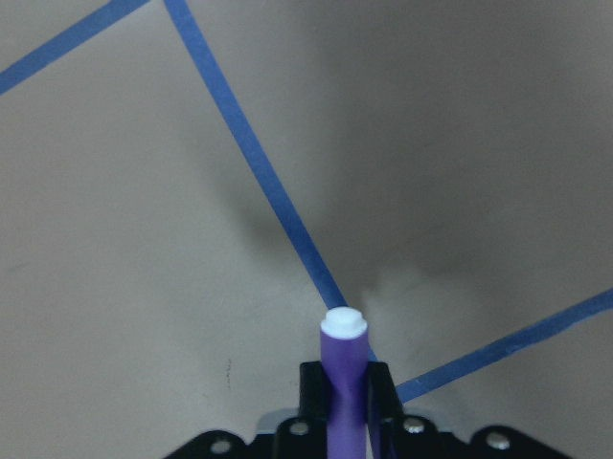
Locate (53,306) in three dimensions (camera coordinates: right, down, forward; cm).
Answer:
(-14.0, 4.1, 24.3)

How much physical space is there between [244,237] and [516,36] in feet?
0.534

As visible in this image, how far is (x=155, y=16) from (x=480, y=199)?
183mm

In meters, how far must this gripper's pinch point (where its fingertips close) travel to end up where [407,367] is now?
0.083

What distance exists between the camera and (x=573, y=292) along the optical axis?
22.1cm

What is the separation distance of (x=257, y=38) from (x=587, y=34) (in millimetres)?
155

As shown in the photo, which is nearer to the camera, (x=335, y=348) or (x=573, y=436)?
(x=335, y=348)

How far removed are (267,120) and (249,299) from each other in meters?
0.093

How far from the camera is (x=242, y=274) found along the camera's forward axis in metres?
0.233

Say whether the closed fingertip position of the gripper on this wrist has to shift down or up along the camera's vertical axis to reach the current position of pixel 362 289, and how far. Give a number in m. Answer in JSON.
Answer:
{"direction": "up", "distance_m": 0.028}

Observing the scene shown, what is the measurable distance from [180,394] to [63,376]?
6.7cm

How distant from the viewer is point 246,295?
234mm

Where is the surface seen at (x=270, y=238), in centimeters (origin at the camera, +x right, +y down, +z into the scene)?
(-2.0, 0.4, 22.9)

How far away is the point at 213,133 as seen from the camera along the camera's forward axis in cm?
22.4

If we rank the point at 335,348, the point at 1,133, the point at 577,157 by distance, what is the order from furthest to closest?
the point at 1,133, the point at 577,157, the point at 335,348

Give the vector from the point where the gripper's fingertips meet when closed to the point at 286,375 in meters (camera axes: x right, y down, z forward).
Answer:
(-0.024, 0.020, 0.077)

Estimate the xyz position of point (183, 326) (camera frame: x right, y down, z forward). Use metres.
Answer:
(-0.067, 0.051, 0.239)

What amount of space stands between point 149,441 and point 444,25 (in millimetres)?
267

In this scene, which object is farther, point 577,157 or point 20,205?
point 20,205

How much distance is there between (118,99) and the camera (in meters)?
0.225

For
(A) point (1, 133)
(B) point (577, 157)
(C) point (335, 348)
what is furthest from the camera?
(A) point (1, 133)

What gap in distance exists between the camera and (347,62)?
21.5 centimetres

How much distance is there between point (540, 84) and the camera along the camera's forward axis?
8.25 inches

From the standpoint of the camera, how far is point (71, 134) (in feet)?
0.753

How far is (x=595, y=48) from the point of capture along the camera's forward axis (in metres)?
0.206

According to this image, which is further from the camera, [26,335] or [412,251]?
[26,335]

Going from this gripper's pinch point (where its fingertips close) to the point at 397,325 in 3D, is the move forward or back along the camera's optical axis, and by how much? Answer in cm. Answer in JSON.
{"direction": "forward", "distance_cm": 6.9}
